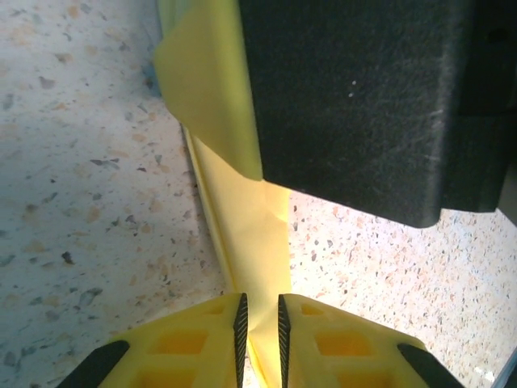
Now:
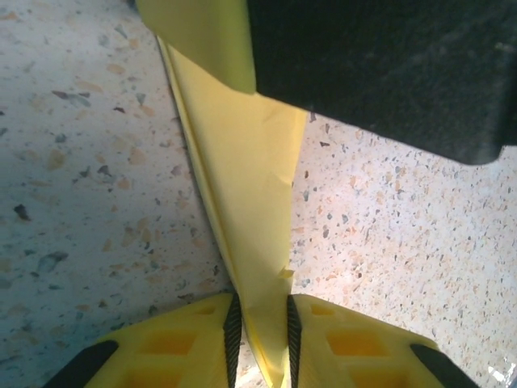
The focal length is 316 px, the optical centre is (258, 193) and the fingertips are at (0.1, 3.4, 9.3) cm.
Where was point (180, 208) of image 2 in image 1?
[191, 245]
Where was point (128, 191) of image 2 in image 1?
[150, 234]
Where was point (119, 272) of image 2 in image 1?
[143, 301]
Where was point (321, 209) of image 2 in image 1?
[309, 237]
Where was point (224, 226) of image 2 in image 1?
[228, 256]
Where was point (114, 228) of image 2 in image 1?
[138, 265]
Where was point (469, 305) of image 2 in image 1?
[447, 312]
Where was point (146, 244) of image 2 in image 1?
[164, 277]
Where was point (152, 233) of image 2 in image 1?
[169, 267]
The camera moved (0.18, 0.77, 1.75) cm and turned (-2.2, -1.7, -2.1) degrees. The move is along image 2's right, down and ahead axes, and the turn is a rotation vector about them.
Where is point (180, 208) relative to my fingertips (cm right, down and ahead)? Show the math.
In image 1: (191, 245)
Lens distortion: small
Without the rotation = (191, 245) rotated by (2.2, 1.7, 2.1) degrees = (199, 230)
Parallax in y = 230 - 208 = 22 px
Pixels from centre = 230 - 193 = 37 px
Depth = (focal length × move down - pixels from centre × move ahead) / parallax = (316 × 0.77 - 37 × 1.75) / 22 = (243.32 - 64.75) / 22 = 178.57 / 22 = 8.1 cm
Right of the camera = (x - centre x) × depth / focal length = (180 - 258) × 8.1 / 316 = -2.0 cm
Down from the camera = (y - centre y) × depth / focal length = (208 - 193) × 8.1 / 316 = 0.4 cm
From the fingertips = (right, down, depth) - fingertips = (-2.0, 0.4, 8.1) - (0.1, 3.4, 9.3) = (-2.1, -3.0, -1.2) cm
Is that point where the fingertips would close? no
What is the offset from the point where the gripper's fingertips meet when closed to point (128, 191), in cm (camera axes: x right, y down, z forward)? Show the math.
In image 1: (150, 234)
Lens distortion: small
Without the rotation = (150, 234) rotated by (2.2, 1.7, 2.1) degrees = (160, 218)
Parallax in x = 160 - 128 = 32 px
Pixels from centre = 160 - 258 = -98 px
Depth = (focal length × move right - pixels from centre × move ahead) / parallax = (316 × 0.18 - (-98) × 1.75) / 32 = (56.88 - (-171.5)) / 32 = 228.38 / 32 = 7.1 cm
Right of the camera = (x - centre x) × depth / focal length = (128 - 258) × 7.1 / 316 = -2.9 cm
Down from the camera = (y - centre y) × depth / focal length = (191 - 193) × 7.1 / 316 = 0.0 cm
From the fingertips = (right, down, depth) - fingertips = (-2.9, 0.0, 7.1) - (0.1, 3.4, 9.3) = (-3.0, -3.4, -2.2) cm
Is that point where the fingertips would close? no
